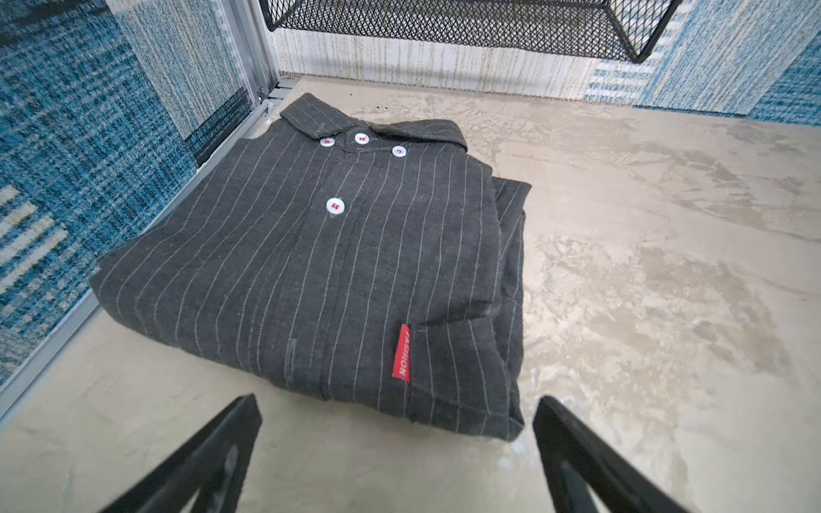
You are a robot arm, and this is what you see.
Operator: Shift the hand to face the collar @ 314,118: how much over and up or down? Give it in millimetres.
Robot: Correction is 65 millimetres to the left and 70 millimetres up.
Operator: Sideways, where's the pale button @ 335,205 compared to the fingertips? Give it in millimetres.
Robot: Something like 36 millimetres to the left.
Operator: what depth is the collar at
Give it in millimetres.
Robot: The depth is 248 millimetres.
Operator: how should the end effector move to reach the grey pinstripe shirt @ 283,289, relative to itself
Give it in millimetres.
Robot: 55 millimetres to the left, 4 millimetres up and 63 millimetres forward to reach the grey pinstripe shirt.
Operator: Along the line the hand is pointing, how far ahead of the fingertips does the pale button @ 335,205 lie? Give it in millimetres.
Robot: The pale button @ 335,205: 114 millimetres.
Operator: Please tell me if, in the camera image, the end effector must shift up or down to be aimed at the pale button @ 335,205.
Robot: Shift up.
